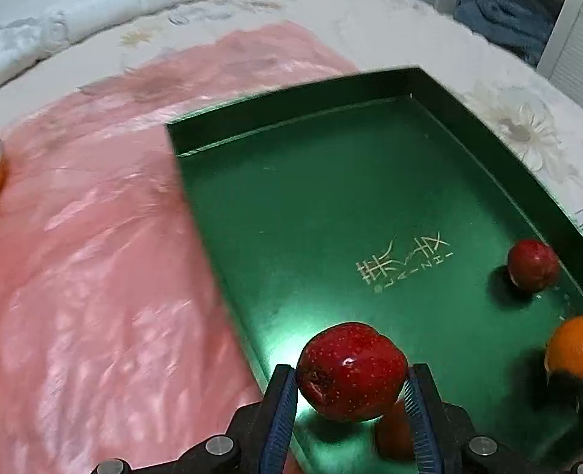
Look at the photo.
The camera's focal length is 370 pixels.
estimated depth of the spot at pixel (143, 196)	243 millimetres.
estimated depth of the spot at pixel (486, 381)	168 millimetres.
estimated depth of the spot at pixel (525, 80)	376 millimetres.
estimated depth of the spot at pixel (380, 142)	274 millimetres.
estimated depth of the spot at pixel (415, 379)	99 millimetres.
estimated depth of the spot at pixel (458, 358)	177 millimetres.
